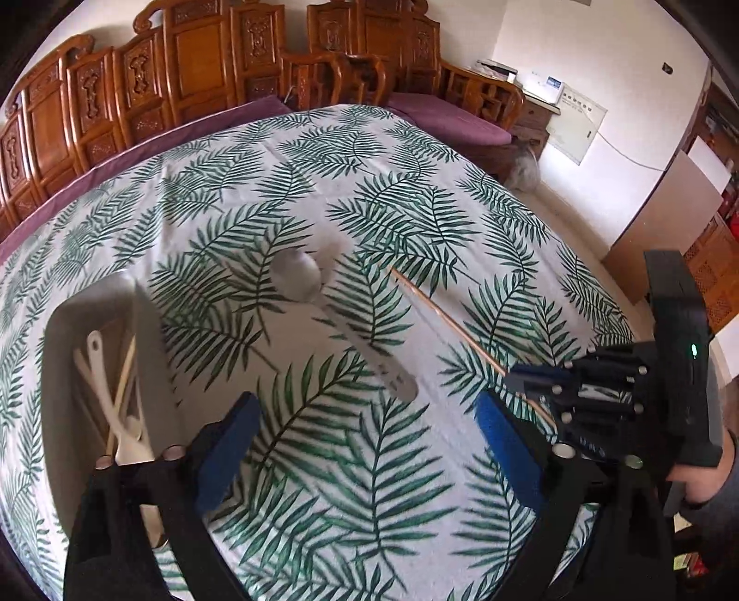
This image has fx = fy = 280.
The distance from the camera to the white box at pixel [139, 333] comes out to 147 millimetres.
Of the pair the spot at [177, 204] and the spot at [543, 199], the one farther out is the spot at [543, 199].
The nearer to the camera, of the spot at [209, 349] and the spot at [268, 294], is the spot at [209, 349].
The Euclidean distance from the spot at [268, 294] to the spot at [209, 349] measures 69 millimetres.
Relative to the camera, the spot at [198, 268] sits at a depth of 237 millimetres.
